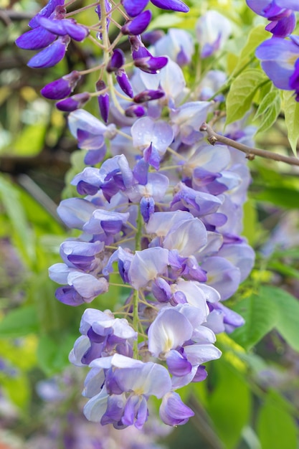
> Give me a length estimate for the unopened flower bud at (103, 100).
Based on the photo, the length of the unopened flower bud at (103, 100) is estimated at 1.7 cm.
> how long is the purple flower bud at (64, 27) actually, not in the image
Taking its longest dimension, the purple flower bud at (64, 27) measures about 1.8 cm.
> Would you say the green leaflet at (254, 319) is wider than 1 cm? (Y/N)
Y
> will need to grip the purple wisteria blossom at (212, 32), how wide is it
Measured across, the purple wisteria blossom at (212, 32) comes to 1.8 cm.
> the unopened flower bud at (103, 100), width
The physical width of the unopened flower bud at (103, 100) comes out to 0.4 cm.
